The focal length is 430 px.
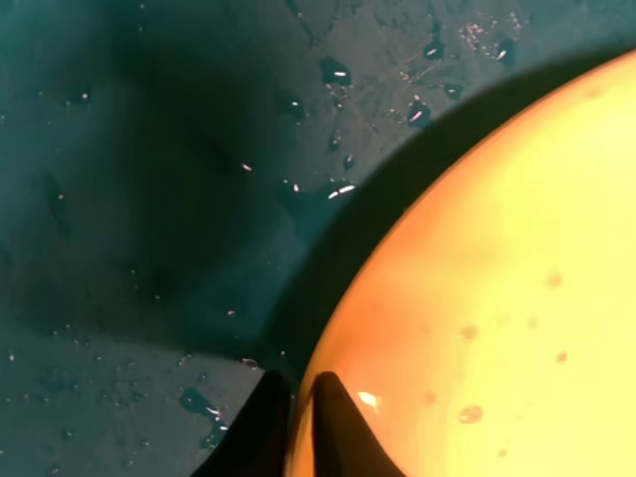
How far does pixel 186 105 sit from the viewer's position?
8.7cm

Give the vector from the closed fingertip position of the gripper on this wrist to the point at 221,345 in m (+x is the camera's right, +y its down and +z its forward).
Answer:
(-0.018, -0.009, 0.007)

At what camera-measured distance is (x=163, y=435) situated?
106 mm

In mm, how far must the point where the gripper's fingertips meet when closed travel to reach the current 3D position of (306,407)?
10

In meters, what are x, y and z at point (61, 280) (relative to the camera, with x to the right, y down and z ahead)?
(-0.057, 0.009, 0.093)

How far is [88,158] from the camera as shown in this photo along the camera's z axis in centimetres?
8.8

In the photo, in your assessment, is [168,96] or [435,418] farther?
[435,418]

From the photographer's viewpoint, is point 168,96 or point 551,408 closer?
point 168,96

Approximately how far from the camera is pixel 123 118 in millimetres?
87

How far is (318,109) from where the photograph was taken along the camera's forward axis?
9.1 cm

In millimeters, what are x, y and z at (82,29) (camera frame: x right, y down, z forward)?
(-46, -41, 81)

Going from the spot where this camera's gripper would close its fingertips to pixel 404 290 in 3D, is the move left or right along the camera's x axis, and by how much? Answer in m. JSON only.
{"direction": "right", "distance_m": 0.025}

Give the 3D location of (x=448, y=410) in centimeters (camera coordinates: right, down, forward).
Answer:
(3.2, 4.2, 10.7)

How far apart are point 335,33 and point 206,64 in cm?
2.7

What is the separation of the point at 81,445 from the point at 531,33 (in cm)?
14.2

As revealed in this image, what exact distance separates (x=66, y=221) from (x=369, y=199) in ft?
0.217

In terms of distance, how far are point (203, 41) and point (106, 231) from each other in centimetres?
4.5

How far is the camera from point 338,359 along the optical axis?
103 millimetres

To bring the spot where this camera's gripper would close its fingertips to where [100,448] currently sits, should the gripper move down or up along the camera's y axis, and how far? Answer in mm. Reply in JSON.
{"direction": "down", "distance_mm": 19}

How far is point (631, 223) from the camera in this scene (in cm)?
10.1

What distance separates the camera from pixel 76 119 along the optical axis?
0.280 ft

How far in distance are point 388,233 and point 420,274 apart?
0.039 ft

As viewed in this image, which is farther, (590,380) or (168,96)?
(590,380)

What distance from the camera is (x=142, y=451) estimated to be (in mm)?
107

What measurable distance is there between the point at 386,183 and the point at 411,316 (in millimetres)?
31
